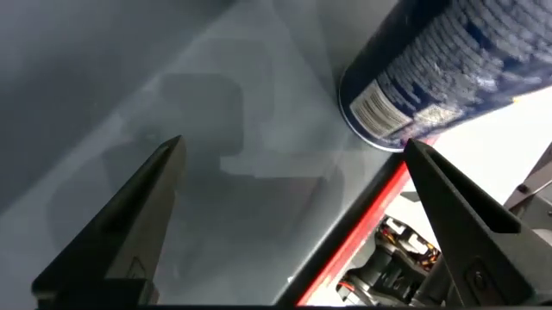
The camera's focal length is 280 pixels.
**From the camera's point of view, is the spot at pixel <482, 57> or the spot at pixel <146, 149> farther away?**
The spot at pixel <146, 149> is deeper.

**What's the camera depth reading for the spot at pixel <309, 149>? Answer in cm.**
It's about 16.7 cm away.

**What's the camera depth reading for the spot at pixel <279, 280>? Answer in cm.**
15.2 cm or so.

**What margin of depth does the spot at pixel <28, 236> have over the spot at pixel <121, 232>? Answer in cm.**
The spot at pixel <28, 236> sits 7.5 cm further back.

